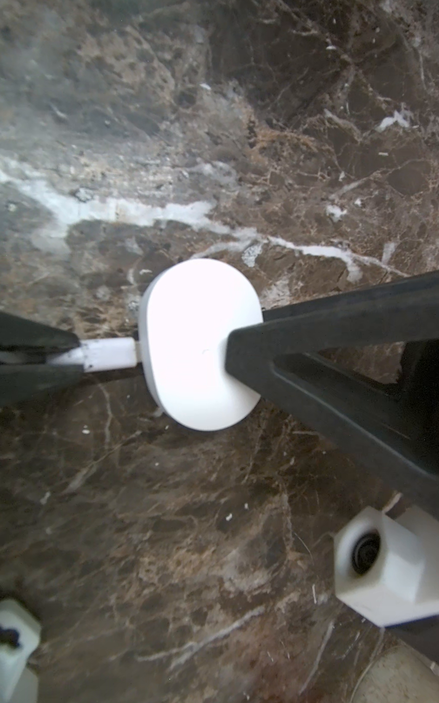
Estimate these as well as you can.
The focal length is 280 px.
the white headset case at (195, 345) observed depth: 9.4 centimeters.
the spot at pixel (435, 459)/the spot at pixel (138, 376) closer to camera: The spot at pixel (435, 459).
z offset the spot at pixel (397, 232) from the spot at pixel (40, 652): 6.2 centimeters.
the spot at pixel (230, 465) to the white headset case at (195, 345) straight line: 6.8 centimeters.
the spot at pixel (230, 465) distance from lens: 13.1 centimeters.
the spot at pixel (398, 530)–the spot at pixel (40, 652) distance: 13.7 centimeters.
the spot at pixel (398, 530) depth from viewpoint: 11.2 centimeters.
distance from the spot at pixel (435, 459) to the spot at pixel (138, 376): 9.4 centimeters.
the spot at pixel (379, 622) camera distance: 10.6 centimeters.
